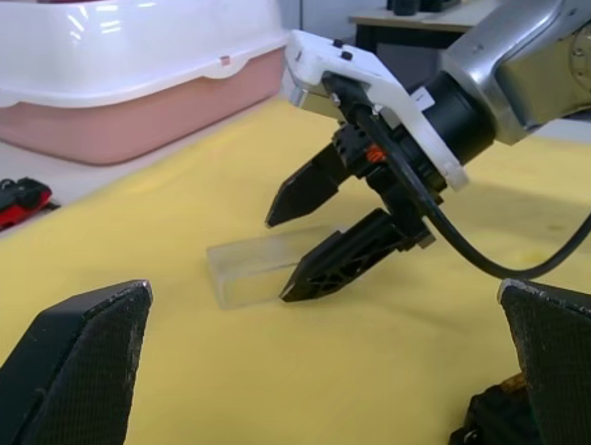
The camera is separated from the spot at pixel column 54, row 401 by 2 in.
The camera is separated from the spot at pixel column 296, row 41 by 9 in.
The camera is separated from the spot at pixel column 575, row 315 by 3 in.
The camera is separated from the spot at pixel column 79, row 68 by 17 in.
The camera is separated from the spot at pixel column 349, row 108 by 9 in.
